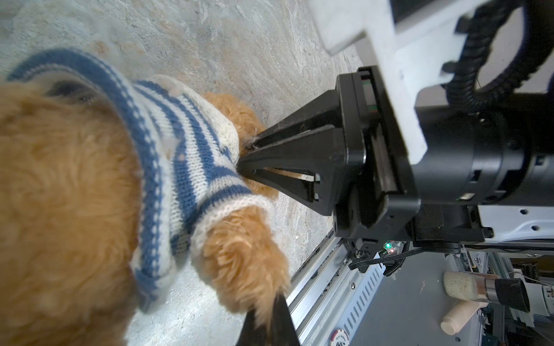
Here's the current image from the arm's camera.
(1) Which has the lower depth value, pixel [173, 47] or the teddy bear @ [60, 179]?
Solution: the teddy bear @ [60, 179]
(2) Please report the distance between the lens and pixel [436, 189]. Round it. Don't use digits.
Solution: ten centimetres
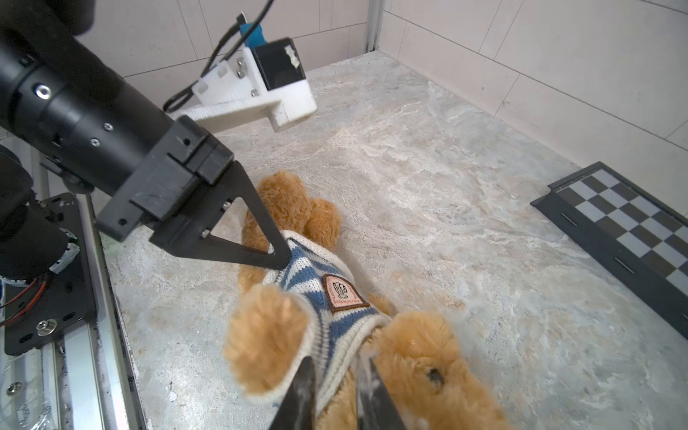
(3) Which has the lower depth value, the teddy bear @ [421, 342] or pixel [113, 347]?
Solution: the teddy bear @ [421, 342]
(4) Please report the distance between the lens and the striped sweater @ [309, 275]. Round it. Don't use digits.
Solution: seventeen centimetres
